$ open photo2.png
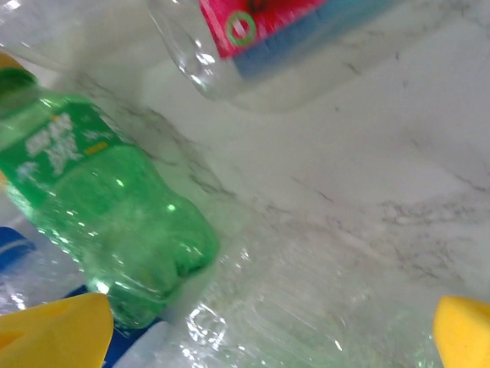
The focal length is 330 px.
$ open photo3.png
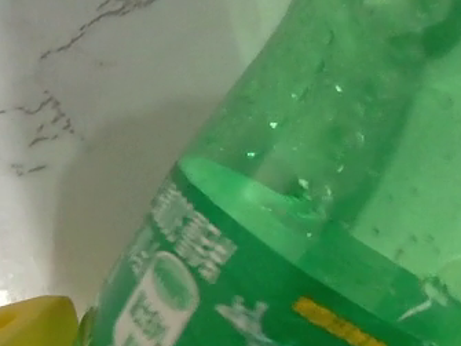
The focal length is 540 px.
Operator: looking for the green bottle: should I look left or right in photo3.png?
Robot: right
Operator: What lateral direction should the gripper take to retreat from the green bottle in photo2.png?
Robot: right
